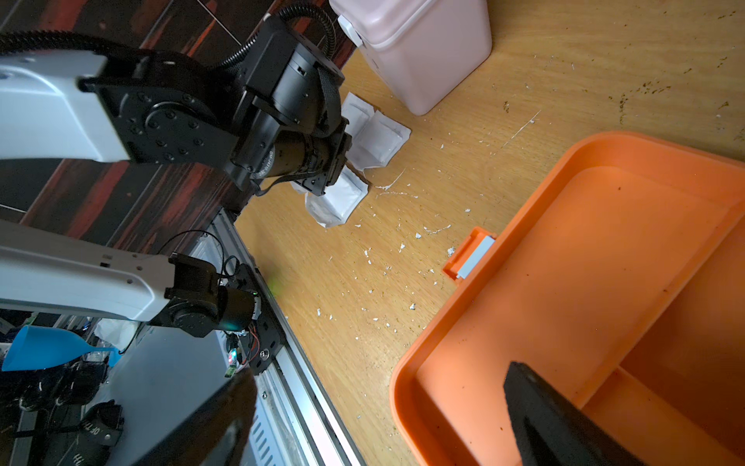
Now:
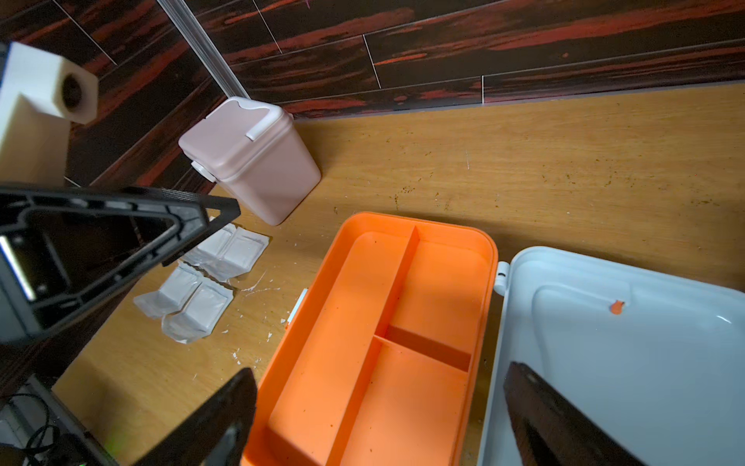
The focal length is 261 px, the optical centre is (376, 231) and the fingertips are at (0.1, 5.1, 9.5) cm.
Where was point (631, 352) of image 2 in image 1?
out of view
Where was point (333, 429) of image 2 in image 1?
[504, 435]
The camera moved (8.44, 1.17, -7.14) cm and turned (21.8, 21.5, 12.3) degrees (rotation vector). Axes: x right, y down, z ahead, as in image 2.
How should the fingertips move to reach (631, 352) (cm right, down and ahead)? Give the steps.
Match in image 1: out of view, so can't triangulate
Estimated depth ≈ 18.5 cm
Right of the camera ≈ 18.1 cm
Down from the camera ≈ 8.0 cm
Offset = (right, down, depth) - fingertips = (18.1, 8.0, 18.5) - (0.1, 5.1, 9.5) = (18.0, 2.9, 9.0) cm
Would closing now pinch that exact spot? no
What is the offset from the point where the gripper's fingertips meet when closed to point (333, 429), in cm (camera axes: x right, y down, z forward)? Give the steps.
Match in image 1: (504, 435)
Lens distortion: small
Without the rotation = (504, 435) rotated by (-21.8, -21.5, -12.3) degrees = (488, 569)
Disparity in x = 488 - 333 = 155 px
Pixels from centre = 488 - 376 = 112 px
Depth = (focal length × move right - pixels from centre × move ahead) / disparity = (261 × 8.44 - 112 × (-7.14)) / 155 = (2202.84 - (-799.68)) / 155 = 3002.52 / 155 = 19.4 cm
Right of the camera ≈ -3.3 cm
Down from the camera ≈ 13.8 cm
Offset = (right, down, depth) - fingertips = (-3.3, 13.8, 19.4) - (0.1, 5.1, 9.5) = (-3.4, 8.7, 9.9) cm
Would closing now pinch that exact spot? no
